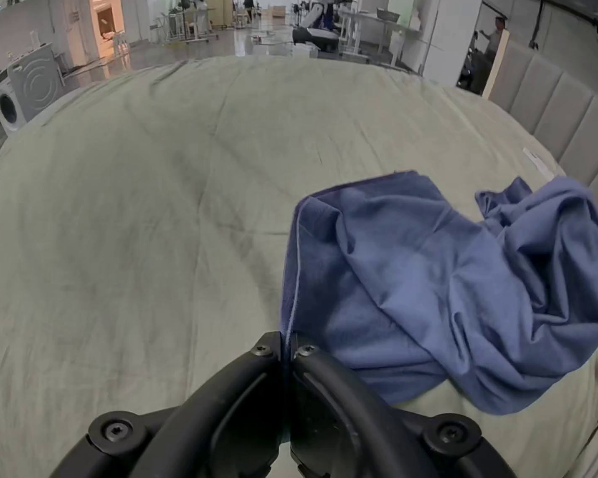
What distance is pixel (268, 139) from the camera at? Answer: 29.6 centimeters or so.
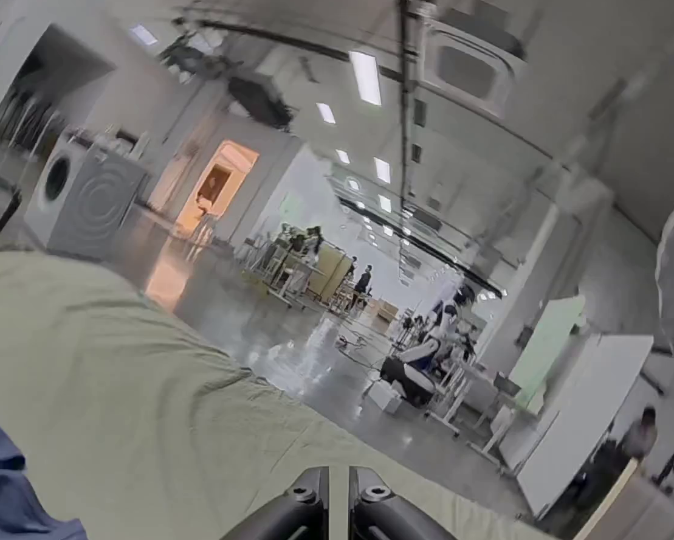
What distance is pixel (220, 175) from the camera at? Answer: 754.4 centimeters or so.
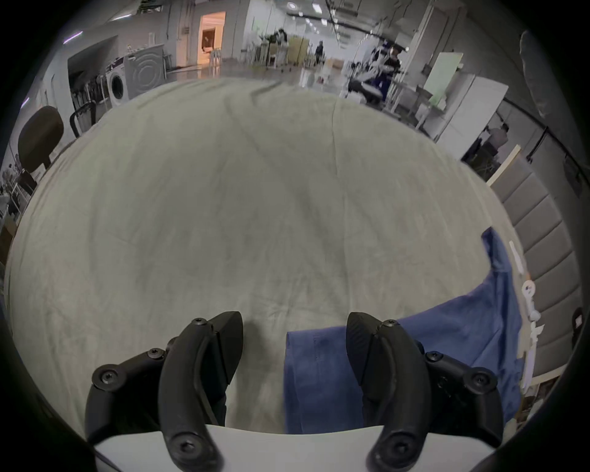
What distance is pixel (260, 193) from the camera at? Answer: 16.4 centimeters or so.
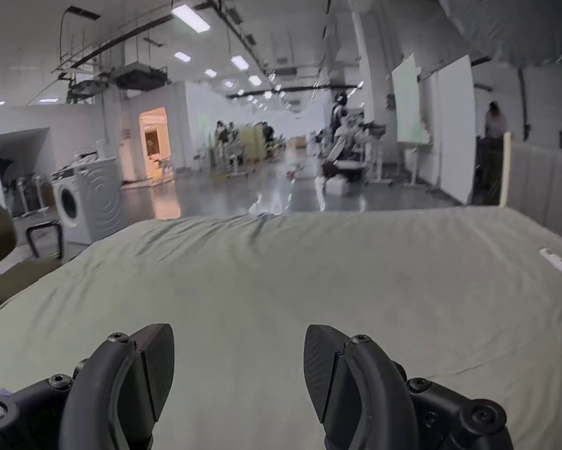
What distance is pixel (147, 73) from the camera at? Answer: 490.3 centimeters or so.
